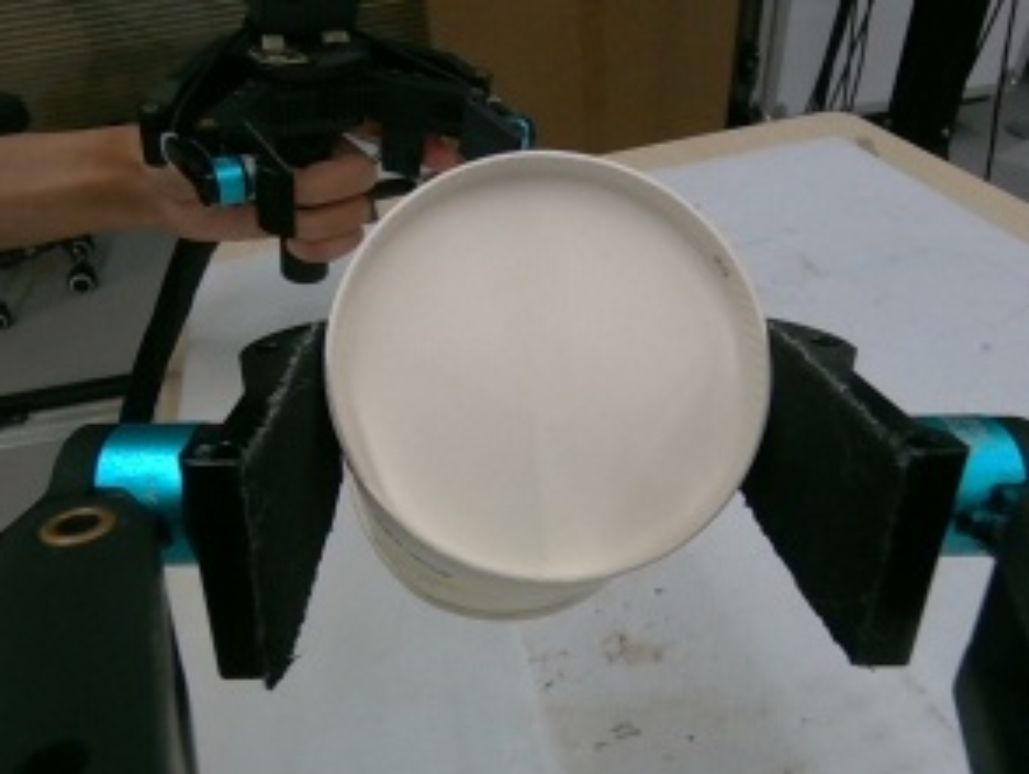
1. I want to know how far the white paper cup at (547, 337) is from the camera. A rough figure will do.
10 centimeters
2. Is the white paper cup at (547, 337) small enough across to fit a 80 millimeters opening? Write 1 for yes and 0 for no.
1
